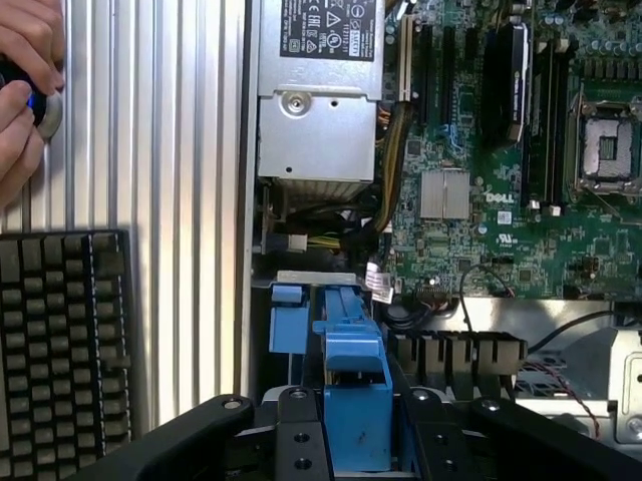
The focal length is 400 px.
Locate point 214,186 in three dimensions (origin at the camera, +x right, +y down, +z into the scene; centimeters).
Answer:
(-10.2, -5.6, 37.9)

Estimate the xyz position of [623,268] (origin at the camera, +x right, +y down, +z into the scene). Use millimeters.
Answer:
(289, 22, 372)

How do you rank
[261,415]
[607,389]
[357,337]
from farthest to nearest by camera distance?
[607,389]
[357,337]
[261,415]

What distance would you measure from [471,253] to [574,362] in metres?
0.122

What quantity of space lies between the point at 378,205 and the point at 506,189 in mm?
152

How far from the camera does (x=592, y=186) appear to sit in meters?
0.363

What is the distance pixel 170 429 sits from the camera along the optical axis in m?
0.089

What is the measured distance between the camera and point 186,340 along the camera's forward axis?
385 millimetres

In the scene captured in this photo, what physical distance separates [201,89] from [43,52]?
0.434 feet

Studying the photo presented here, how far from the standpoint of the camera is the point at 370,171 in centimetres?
21.4

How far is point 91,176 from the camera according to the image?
0.374 meters

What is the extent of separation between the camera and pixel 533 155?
0.352 meters

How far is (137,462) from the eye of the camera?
0.077m

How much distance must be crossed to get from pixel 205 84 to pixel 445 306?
0.314 meters

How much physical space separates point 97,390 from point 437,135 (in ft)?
1.262

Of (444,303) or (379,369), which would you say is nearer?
(379,369)

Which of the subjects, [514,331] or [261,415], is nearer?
[261,415]

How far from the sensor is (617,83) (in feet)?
1.198

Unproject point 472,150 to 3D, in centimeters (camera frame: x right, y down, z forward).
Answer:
(14.1, -8.7, 36.3)

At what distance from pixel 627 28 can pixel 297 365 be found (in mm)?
426

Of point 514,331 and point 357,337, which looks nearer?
point 357,337

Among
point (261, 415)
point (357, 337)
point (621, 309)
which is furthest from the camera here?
point (621, 309)

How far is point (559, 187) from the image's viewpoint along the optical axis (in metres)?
0.360
